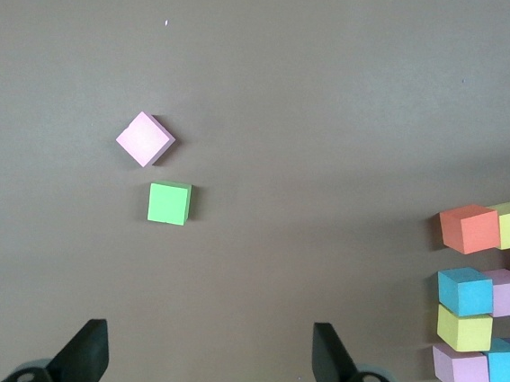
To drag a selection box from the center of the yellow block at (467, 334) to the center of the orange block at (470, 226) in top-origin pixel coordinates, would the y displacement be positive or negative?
negative
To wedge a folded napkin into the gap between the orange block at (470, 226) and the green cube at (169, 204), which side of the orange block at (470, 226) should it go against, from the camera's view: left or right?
left
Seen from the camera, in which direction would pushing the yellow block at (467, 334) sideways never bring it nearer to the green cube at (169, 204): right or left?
right
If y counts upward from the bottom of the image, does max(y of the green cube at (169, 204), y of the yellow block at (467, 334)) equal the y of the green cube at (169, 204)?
yes
